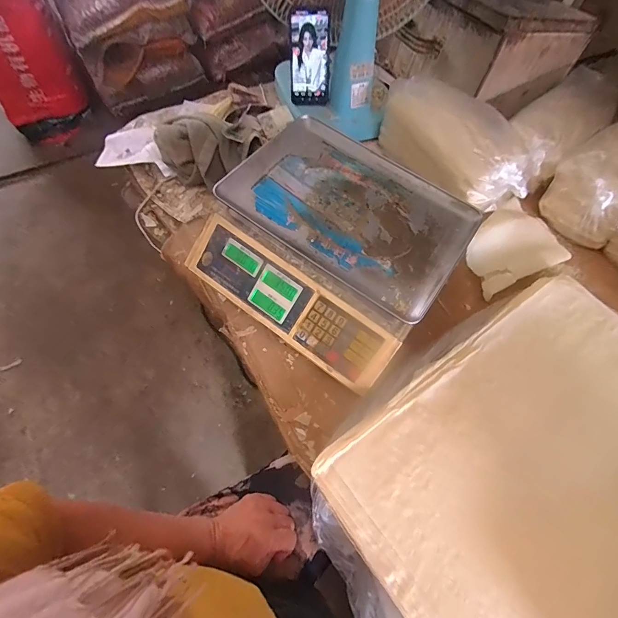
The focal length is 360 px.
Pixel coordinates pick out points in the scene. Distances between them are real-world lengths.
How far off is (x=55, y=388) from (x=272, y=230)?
0.769m

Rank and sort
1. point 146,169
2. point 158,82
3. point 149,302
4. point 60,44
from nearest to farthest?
1. point 146,169
2. point 149,302
3. point 60,44
4. point 158,82

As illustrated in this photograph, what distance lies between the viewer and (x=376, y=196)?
0.544 meters

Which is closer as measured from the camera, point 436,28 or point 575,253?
point 575,253

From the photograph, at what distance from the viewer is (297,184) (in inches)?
21.31

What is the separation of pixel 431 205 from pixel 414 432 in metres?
0.331

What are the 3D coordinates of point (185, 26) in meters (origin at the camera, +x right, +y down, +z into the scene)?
(-0.454, -1.040, 1.323)

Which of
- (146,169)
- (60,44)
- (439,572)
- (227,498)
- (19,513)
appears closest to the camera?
(19,513)

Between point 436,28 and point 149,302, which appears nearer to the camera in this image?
point 436,28

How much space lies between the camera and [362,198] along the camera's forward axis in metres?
0.540

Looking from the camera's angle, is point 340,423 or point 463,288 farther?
point 463,288

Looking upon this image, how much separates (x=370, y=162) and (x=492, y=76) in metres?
0.355

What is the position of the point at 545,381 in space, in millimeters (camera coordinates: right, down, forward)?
(326, 100, 494)

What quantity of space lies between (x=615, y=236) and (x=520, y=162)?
0.210 metres

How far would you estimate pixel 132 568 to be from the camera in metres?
0.207

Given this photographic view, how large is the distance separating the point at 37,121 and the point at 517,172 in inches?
60.65

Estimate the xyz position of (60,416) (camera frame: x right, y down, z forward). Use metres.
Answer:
(-0.595, 0.257, 0.858)

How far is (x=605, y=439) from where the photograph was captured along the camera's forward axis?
1.502 feet

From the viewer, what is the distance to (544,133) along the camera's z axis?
25.45 inches

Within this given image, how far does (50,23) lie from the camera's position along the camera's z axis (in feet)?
3.656

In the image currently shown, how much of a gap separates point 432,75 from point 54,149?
4.283 ft

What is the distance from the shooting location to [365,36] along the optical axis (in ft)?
2.051

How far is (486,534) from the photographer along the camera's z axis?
41.2cm
